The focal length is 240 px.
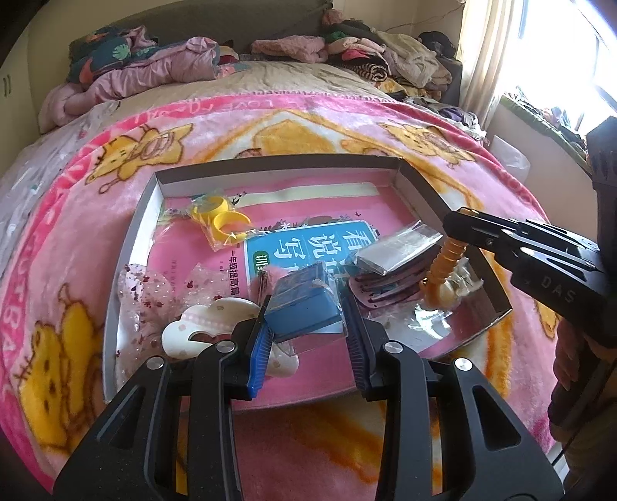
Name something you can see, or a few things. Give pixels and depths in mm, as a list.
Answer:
- pink speckled bow (150,296): 135 mm
- white cloud-shaped clip (208,328): 113 mm
- blue packet (304,304): 91 mm
- shallow cardboard tray (424,184): 250 mm
- silver packet (397,248): 186 mm

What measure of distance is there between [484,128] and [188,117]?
69.75 inches

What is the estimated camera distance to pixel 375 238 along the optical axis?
22.3 cm

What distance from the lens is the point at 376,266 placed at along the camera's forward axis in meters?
0.175

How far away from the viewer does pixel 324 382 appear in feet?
0.455

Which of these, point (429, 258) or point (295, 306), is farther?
point (429, 258)

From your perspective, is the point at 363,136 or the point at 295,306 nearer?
the point at 295,306

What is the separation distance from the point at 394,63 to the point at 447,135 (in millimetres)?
1193

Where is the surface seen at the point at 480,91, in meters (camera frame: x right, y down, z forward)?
(1.191, -1.070, 1.050)

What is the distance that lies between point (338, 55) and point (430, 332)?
67.28 inches

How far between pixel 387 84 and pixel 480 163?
1204 mm

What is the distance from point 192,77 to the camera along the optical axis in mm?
755

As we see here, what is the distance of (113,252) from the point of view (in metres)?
0.182

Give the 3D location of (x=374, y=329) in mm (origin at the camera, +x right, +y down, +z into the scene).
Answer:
(26, 33, 87)

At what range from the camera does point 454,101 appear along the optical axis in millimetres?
1282

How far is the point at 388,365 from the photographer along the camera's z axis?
0.227 feet

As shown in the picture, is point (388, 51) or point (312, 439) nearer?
point (312, 439)

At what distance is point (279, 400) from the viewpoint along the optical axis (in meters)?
0.128
